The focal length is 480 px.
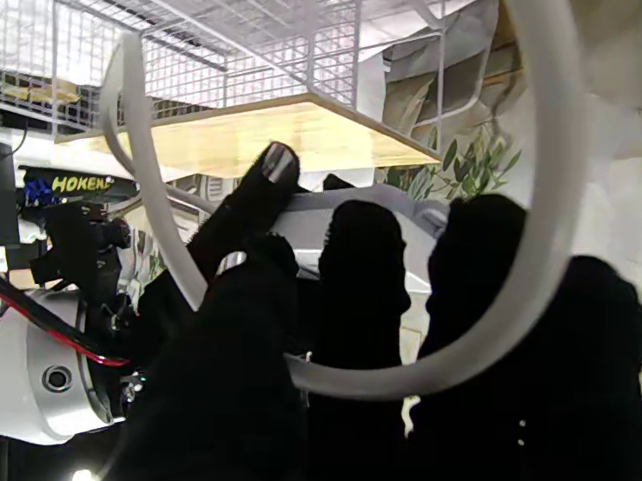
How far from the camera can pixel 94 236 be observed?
248 mm

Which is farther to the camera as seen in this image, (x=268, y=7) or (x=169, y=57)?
(x=169, y=57)

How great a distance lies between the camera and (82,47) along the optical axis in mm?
713

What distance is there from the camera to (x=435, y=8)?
564mm

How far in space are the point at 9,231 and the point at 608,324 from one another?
1.63 m

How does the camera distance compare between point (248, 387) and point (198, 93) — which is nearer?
point (248, 387)

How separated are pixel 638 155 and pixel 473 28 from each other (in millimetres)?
451

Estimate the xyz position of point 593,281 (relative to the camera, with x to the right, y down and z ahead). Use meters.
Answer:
(0.047, 0.007, 0.079)

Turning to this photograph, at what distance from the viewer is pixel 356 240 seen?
0.375ft

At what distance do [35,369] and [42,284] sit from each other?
1.85 inches

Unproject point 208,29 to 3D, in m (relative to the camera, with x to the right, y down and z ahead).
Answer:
(-0.143, -0.268, 0.633)

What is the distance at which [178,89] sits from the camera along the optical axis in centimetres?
74.7

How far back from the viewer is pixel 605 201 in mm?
603

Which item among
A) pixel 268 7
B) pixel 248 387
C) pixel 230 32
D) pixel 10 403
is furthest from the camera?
pixel 230 32

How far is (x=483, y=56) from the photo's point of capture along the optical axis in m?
0.86

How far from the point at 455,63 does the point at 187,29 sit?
20.77 inches

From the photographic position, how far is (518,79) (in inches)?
30.76

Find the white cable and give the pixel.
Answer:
(546,201)
